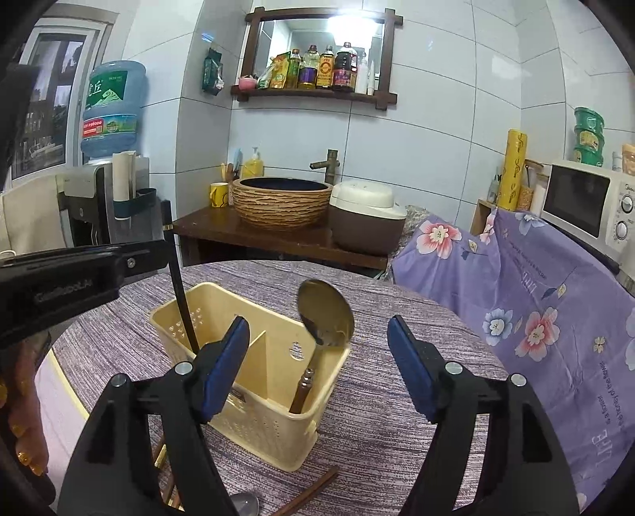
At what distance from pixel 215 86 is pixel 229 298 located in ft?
3.189

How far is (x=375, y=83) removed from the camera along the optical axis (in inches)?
34.52

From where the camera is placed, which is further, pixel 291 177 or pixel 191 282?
pixel 291 177

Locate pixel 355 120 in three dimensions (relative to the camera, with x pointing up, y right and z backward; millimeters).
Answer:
(612, 166, -974)

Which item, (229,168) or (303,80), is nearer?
(303,80)

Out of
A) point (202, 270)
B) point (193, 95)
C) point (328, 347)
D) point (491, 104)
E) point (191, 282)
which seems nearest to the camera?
point (328, 347)

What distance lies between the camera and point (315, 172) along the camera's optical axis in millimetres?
1096

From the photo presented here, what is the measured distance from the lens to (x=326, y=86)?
0.859 meters

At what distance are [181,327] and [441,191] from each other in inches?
45.83

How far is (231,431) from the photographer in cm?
18.5

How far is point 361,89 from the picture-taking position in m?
0.843

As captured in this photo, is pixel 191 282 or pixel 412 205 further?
pixel 412 205

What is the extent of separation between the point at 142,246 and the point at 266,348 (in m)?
0.132

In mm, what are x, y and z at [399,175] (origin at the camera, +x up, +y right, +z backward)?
(371, 372, -1042)

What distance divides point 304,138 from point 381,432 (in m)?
1.117

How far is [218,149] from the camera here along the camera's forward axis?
1026 millimetres

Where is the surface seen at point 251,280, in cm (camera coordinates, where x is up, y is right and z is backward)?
(-5.3, -14.3, -50.4)

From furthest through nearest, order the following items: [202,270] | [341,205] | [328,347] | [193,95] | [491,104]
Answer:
[491,104] > [193,95] > [341,205] > [202,270] > [328,347]

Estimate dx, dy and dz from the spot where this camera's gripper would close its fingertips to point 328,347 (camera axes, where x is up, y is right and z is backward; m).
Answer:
(-0.025, 0.006, -0.028)

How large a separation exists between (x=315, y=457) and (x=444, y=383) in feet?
0.710

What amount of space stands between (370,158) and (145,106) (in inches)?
40.52

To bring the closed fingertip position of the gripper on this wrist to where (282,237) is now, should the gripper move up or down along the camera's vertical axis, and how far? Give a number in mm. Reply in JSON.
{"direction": "up", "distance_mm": 93}

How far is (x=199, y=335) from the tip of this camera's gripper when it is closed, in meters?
0.144

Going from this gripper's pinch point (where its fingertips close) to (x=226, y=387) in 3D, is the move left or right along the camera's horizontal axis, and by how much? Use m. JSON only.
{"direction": "left", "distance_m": 0.037}

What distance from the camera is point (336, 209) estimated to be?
0.683 meters

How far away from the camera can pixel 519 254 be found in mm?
641

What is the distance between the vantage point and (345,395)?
275 mm
